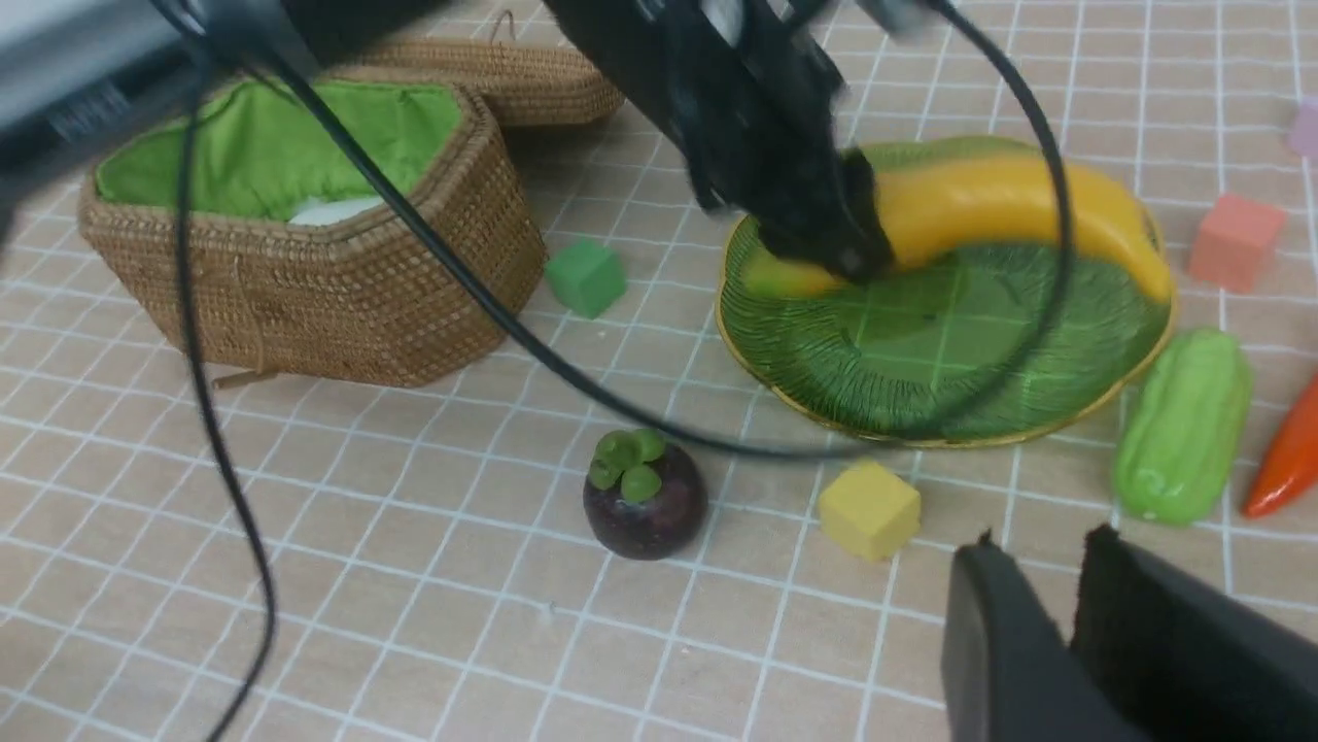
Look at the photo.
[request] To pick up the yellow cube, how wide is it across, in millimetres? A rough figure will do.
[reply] approximately 46 mm
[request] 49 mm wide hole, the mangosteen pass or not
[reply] no
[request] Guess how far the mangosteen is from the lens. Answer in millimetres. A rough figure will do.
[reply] approximately 453 mm
